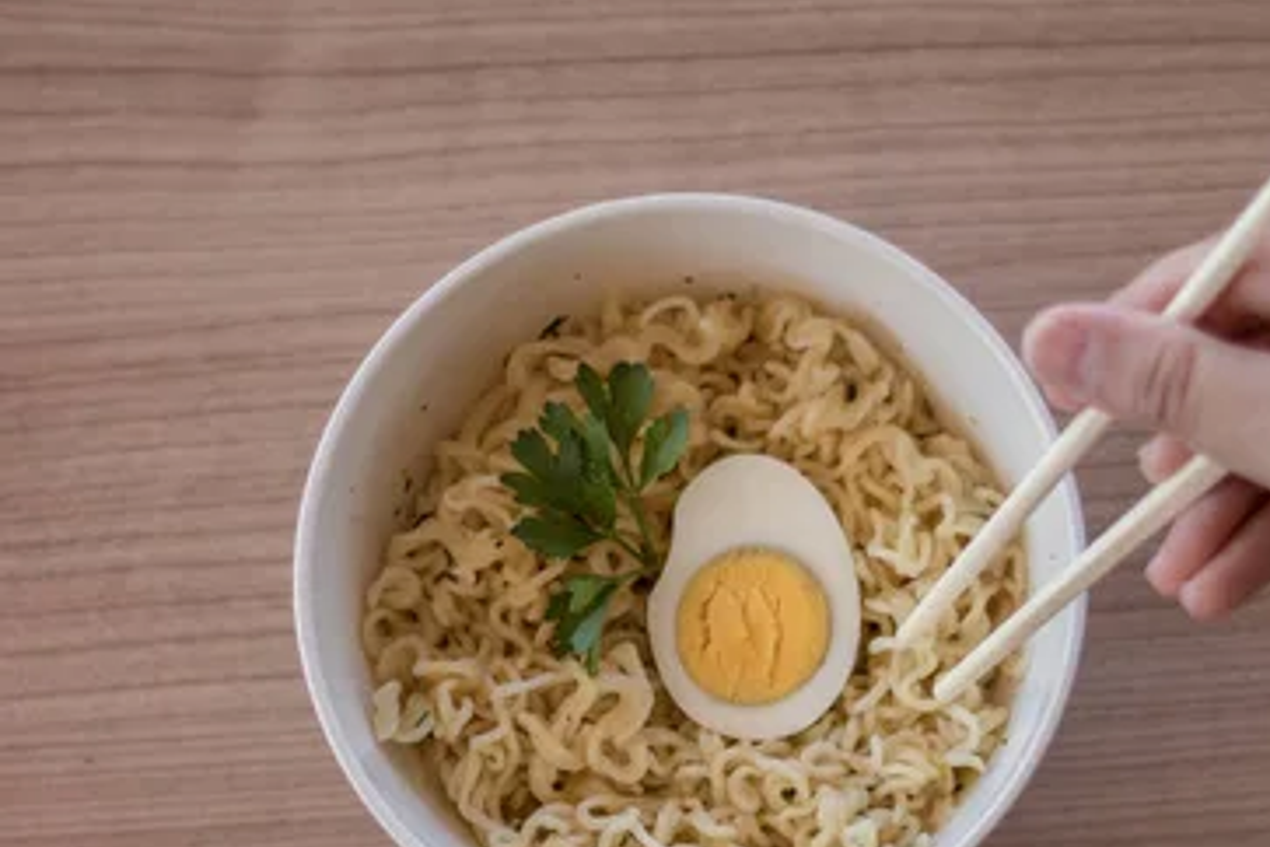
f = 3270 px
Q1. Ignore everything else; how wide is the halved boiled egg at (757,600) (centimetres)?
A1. That'd be about 4.0 centimetres.

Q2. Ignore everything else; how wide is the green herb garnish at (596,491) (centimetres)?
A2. That'd be about 2.7 centimetres.

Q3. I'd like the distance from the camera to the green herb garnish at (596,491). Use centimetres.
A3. About 62.7 centimetres.

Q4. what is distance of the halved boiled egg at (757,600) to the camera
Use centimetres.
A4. I'd estimate 63.8 centimetres.

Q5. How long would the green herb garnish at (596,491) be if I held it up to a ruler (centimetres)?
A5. It measures roughly 5.7 centimetres.

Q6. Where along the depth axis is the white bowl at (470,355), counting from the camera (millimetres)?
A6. The depth is 641 millimetres.

